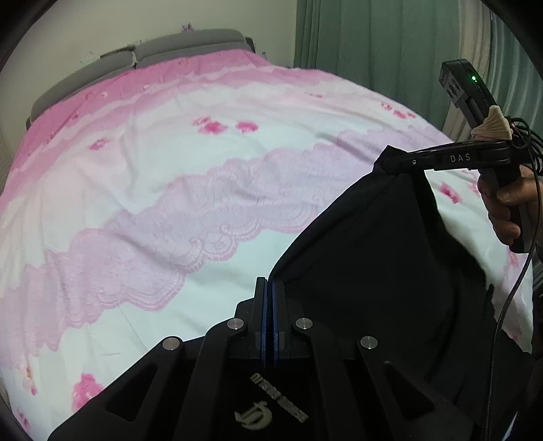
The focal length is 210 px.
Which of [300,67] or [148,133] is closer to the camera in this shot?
[148,133]

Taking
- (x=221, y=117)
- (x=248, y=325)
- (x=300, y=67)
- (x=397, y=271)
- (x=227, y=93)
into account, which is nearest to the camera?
(x=248, y=325)

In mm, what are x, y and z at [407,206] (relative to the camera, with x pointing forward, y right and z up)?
(189, 150, 26)

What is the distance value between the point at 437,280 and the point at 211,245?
233 mm

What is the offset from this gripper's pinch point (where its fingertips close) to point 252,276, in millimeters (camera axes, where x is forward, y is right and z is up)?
(32, -13, -2)

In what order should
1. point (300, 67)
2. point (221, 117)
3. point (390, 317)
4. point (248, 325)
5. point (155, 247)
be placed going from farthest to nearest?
point (300, 67)
point (221, 117)
point (155, 247)
point (390, 317)
point (248, 325)

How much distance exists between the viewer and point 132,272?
166 millimetres

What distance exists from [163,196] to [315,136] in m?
0.254

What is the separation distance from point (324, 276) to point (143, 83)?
42.59 inches

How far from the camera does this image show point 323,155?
0.965 feet

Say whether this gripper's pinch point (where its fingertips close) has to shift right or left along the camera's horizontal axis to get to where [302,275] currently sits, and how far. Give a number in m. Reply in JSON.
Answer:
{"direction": "right", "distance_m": 0.024}

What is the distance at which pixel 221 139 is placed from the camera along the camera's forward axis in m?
0.266

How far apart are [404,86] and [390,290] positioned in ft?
5.419

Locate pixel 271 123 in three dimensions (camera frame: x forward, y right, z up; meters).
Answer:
(0.316, 0.005, 0.179)

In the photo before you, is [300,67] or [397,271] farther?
[300,67]

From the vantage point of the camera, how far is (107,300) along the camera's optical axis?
0.144 metres

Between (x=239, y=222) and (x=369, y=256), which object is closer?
(x=369, y=256)

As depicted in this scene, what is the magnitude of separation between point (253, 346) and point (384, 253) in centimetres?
14.9

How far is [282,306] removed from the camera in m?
0.092

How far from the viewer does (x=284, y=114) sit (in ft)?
1.178

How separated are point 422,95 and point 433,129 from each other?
3.211 feet

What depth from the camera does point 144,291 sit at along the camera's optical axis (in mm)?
157

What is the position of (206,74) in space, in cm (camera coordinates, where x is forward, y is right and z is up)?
(68.6, -26.6, 67.6)

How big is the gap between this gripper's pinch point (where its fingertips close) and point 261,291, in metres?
0.027

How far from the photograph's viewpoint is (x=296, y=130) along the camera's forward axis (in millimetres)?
321

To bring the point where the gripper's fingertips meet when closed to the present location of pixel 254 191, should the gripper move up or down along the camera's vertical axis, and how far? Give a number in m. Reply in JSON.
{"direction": "up", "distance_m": 0.079}

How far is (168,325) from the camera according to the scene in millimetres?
140
